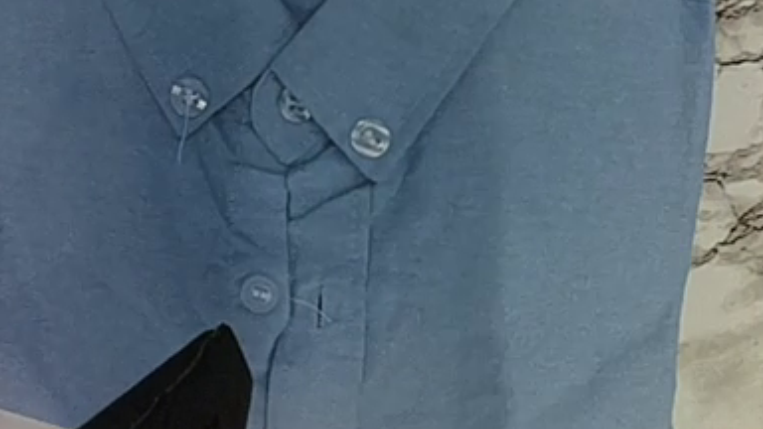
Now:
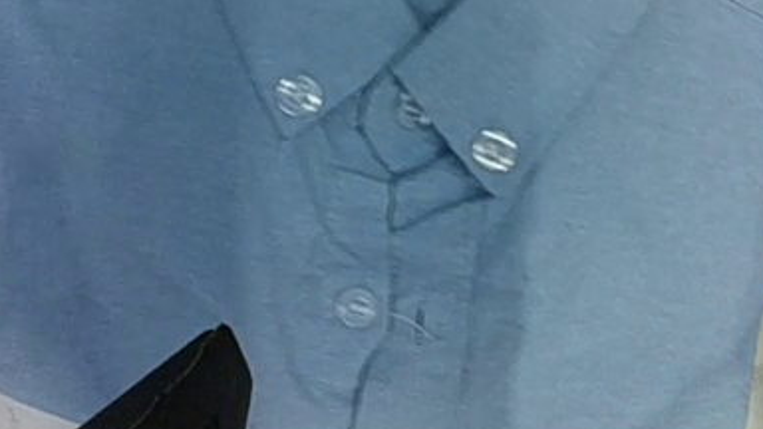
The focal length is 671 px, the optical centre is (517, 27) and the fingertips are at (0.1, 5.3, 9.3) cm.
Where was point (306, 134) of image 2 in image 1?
[199, 133]
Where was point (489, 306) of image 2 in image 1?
[385, 289]
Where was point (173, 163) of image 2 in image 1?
[86, 168]
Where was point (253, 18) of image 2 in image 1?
[143, 30]
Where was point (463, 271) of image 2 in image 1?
[357, 255]
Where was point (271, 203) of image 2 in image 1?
[174, 199]
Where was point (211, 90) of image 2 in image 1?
[113, 98]
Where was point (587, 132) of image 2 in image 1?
[467, 114]
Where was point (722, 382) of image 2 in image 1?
[643, 357]
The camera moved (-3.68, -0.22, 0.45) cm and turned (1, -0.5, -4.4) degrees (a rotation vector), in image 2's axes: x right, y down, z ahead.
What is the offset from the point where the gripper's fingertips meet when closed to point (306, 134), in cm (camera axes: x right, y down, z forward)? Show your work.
In image 1: (199, 133)
Lens distortion: too large to triangulate
Depth by eye ≈ 18.3 cm
Right of the camera ≈ -6.0 cm
Down from the camera ≈ 3.0 cm
From the fingertips = (right, down, depth) - fingertips = (-6.0, 3.0, 18.3) - (0.1, 5.3, 9.3) = (-6.1, -2.3, 9.0) cm
Would closing now pinch that exact spot? no
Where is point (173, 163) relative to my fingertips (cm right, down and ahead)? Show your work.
In image 1: (86, 168)
Lens distortion: too large to triangulate
Depth by eye ≈ 17.1 cm
Right of the camera ≈ -9.7 cm
Down from the camera ≈ 3.9 cm
From the fingertips = (right, down, depth) - fingertips = (-9.7, 3.9, 17.1) - (0.1, 5.3, 9.3) = (-9.8, -1.4, 7.8) cm
Would closing now pinch that exact spot? no
